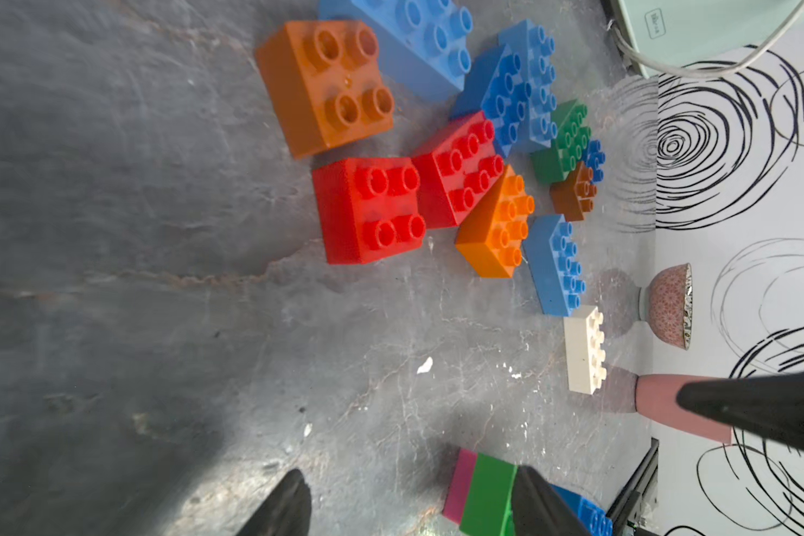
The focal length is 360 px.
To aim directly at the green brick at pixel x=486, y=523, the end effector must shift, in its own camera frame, down.
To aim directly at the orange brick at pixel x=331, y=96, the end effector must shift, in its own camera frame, up.
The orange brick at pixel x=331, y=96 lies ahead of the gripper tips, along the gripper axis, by 0.056 meters.
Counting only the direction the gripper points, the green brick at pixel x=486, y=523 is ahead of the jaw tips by 0.035 meters.
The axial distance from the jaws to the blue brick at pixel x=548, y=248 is 0.160 meters.
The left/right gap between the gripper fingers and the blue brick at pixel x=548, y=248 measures 0.093 meters to the right.
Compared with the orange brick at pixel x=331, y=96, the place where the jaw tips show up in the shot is lower.
